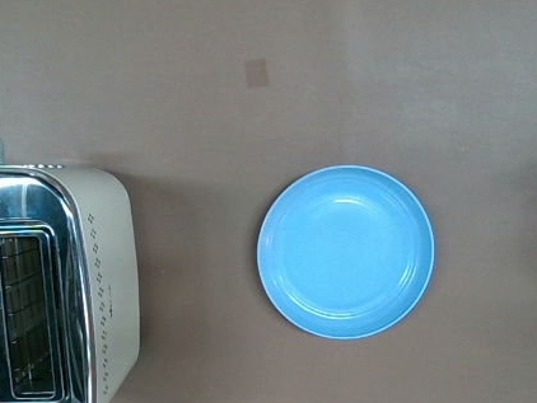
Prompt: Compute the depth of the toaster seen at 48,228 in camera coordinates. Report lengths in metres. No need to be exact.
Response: Roughly 0.39m from the viewpoint.

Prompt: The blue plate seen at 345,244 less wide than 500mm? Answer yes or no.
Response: Yes

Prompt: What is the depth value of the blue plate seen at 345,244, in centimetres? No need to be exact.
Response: 57cm or so.

